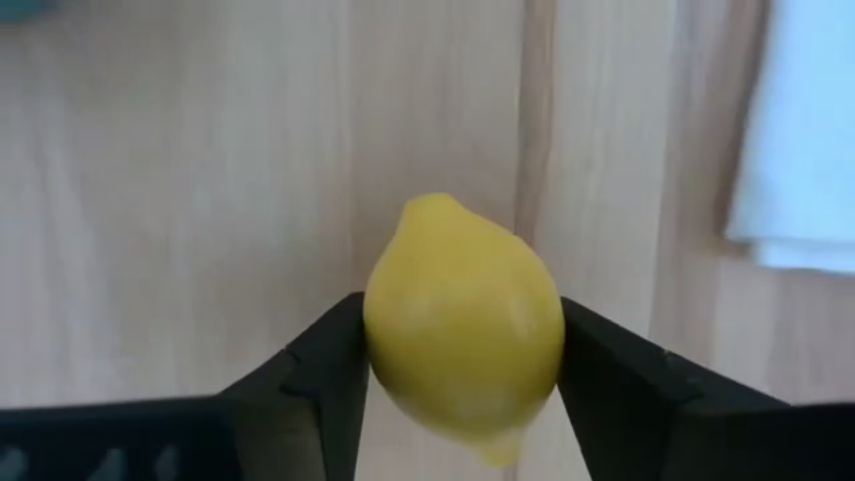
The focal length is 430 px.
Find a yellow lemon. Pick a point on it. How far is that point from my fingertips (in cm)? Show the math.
Where the fingertips would meet: pixel (471, 320), depth ≈ 11.0 cm
Yellow lemon: pixel (464, 318), depth ≈ 8.1 cm
Ahead = object depth - fingertip depth = 8.1 - 11.0 = -2.9 cm
Right of the fingertips ≈ -0.4 cm
Down from the fingertips ≈ -0.5 cm
Total distance = √(ahead² + right² + down²) = √((-2.9)² + (-0.4)² + (-0.5)²) = 3.0 cm
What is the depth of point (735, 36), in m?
0.129
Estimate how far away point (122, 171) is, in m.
0.108
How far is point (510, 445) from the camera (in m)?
0.091
